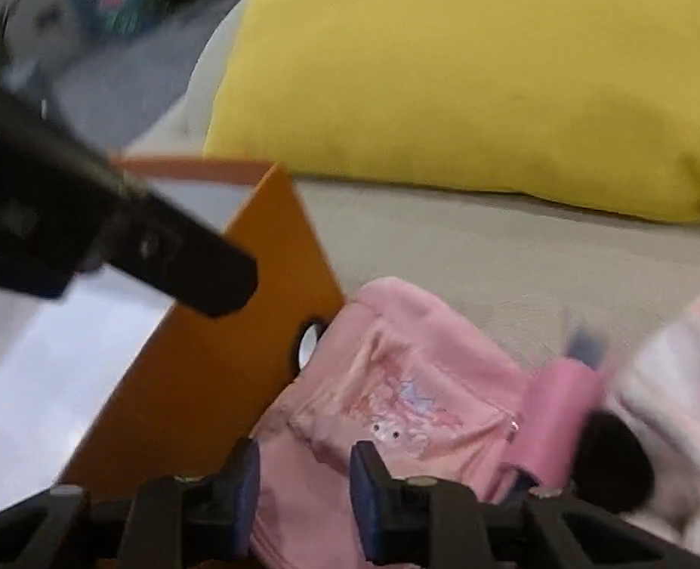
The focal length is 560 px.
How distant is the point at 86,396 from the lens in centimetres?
32.7

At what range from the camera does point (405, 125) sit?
351 mm

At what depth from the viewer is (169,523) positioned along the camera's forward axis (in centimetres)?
7.5

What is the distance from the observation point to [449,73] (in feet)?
1.106

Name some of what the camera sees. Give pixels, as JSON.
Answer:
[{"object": "pink pouch", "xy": [377, 407]}]

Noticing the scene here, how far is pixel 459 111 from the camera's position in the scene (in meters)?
0.337

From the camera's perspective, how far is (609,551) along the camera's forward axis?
0.071 metres

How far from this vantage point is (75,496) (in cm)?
7.9
